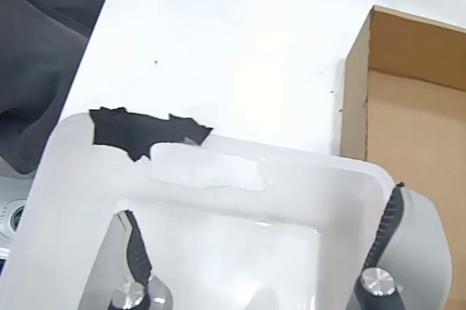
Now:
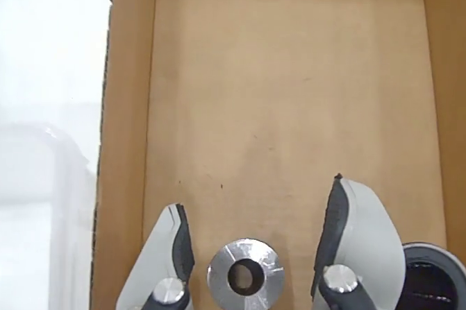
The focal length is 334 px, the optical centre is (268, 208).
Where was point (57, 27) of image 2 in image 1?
[274, 99]
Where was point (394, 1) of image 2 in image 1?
out of view
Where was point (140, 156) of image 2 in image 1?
hidden
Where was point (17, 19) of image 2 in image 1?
[244, 86]
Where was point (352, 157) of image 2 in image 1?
out of view
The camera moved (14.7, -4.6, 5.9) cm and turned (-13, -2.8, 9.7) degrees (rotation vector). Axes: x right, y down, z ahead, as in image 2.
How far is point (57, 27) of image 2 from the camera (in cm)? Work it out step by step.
Same point in image 1: (274, 99)
Lens distortion: too large to triangulate
Estimated depth ≈ 23.1 cm
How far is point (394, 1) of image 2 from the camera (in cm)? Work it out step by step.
Same point in image 1: out of view, so can't triangulate
Estimated depth ≈ 24.2 cm
